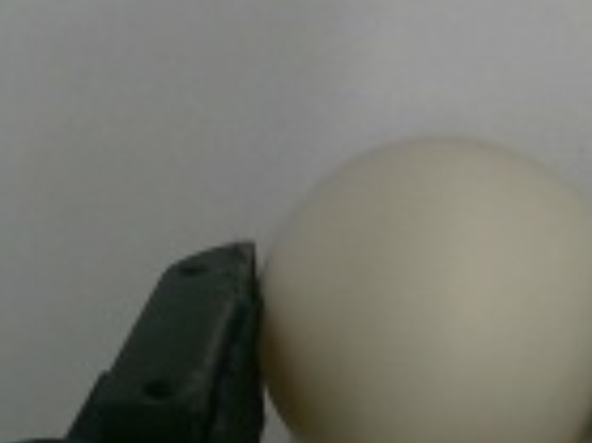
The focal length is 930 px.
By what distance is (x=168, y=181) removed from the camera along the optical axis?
13.3 cm

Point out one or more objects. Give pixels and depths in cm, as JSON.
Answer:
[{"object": "white ball", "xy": [445, 321], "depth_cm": 7.5}]

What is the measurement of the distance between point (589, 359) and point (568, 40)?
5.9 centimetres

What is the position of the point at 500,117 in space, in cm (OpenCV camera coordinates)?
(2.8, -1.4, 12.6)

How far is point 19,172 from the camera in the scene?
0.449 feet

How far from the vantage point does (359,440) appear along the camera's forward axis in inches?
3.08

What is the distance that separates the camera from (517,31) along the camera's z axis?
0.13 metres

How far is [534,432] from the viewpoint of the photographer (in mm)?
77

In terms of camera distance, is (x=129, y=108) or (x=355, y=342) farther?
(x=129, y=108)

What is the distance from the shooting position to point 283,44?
0.13 metres

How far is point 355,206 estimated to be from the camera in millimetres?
84

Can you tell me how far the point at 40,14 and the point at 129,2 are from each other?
0.01m

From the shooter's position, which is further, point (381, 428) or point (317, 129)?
point (317, 129)

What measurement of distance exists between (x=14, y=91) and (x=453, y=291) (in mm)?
86

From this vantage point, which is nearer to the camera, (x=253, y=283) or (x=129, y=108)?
(x=253, y=283)

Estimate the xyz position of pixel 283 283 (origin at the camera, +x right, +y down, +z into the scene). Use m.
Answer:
(-0.001, 0.006, 0.086)

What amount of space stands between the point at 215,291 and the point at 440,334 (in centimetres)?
2.4

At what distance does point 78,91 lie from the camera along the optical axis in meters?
0.14
